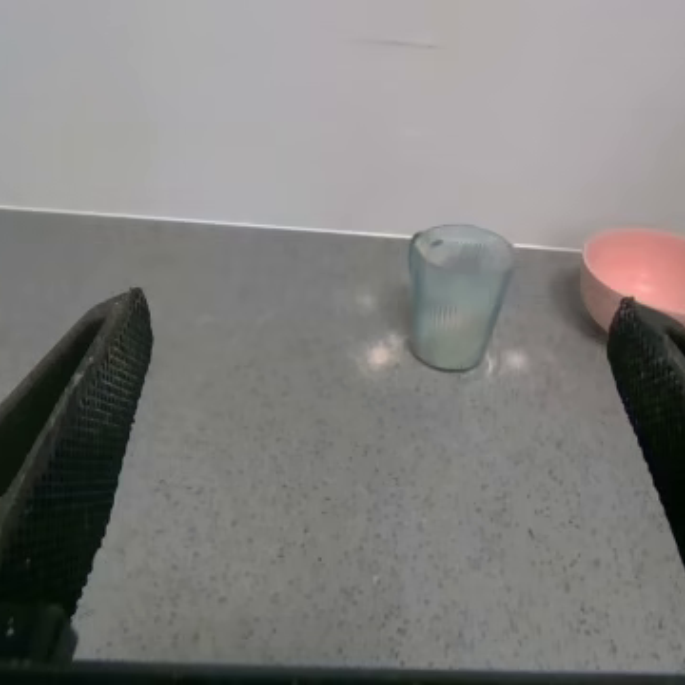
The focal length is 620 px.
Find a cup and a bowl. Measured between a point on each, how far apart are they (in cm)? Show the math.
Cup: at (457, 297), depth ≈ 51.3 cm
Bowl: at (665, 282), depth ≈ 60.9 cm
Difference in the image plane ≈ 22.9 cm
Depth difference = 60.9 - 51.3 = 9.6 cm
Total distance = √(difference in the image plane² + depth difference²) = √(22.9² + 9.6²) = 24.8 cm
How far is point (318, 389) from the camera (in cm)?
53.4
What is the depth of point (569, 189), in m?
0.686
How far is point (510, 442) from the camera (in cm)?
49.1
